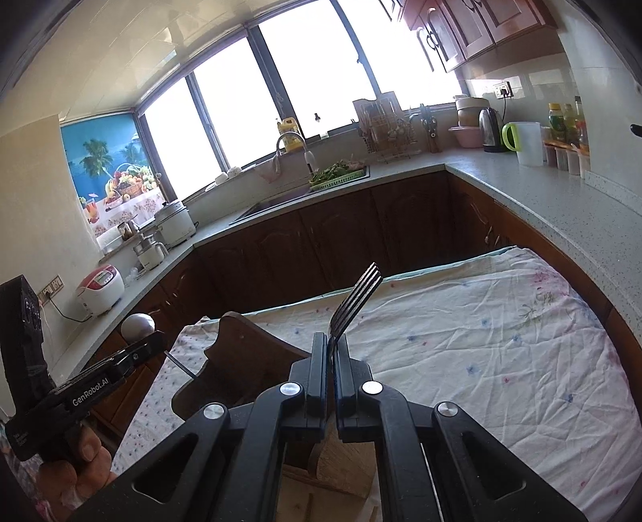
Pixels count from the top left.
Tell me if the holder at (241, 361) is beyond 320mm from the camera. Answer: No.
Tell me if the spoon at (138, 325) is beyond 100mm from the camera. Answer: Yes.
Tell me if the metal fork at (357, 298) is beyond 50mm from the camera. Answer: Yes.
